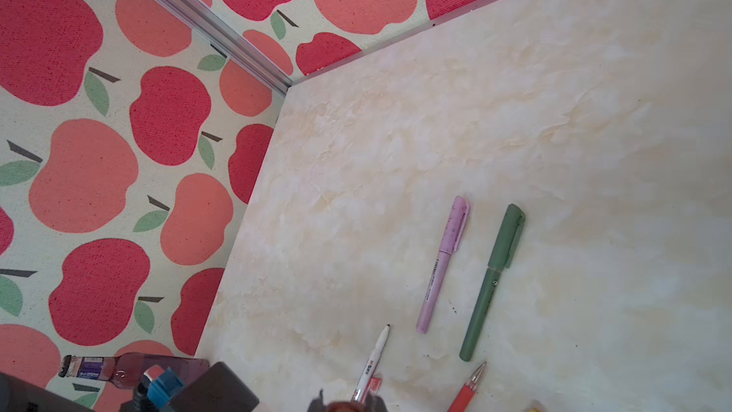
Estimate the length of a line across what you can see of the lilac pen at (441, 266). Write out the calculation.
Actual span ~ 13.5 cm
Opposite edges: (420, 332), (464, 199)
Apparent span = sqrt((464 - 420)**2 + (332 - 199)**2) = 140 px
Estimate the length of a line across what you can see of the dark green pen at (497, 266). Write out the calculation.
Actual span ~ 13.7 cm
Opposite edges: (466, 361), (518, 207)
Apparent span = sqrt((518 - 466)**2 + (361 - 207)**2) = 163 px
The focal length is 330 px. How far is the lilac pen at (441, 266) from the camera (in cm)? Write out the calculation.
Depth = focal length * actual span / apparent span = 330 * 13.5 / 140 = 31.8 cm
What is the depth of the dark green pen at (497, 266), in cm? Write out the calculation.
Depth = focal length * actual span / apparent span = 330 * 13.7 / 163 = 27.7 cm
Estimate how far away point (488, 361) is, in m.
0.282
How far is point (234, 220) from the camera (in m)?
0.756
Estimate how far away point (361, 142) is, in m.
0.503
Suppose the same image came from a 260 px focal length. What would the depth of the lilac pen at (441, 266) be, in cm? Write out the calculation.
Depth = focal length * actual span / apparent span = 260 * 13.5 / 140 = 25.1 cm
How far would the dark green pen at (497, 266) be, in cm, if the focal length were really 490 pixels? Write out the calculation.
Depth = focal length * actual span / apparent span = 490 * 13.7 / 163 = 41.2 cm
